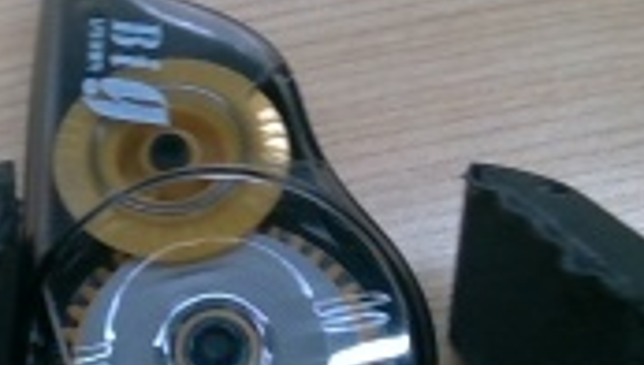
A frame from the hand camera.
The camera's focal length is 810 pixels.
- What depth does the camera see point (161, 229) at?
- 9.8 centimetres
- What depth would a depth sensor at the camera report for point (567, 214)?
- 8.3 centimetres
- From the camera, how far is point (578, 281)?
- 7.5 centimetres
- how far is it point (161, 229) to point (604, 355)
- 5.1 centimetres
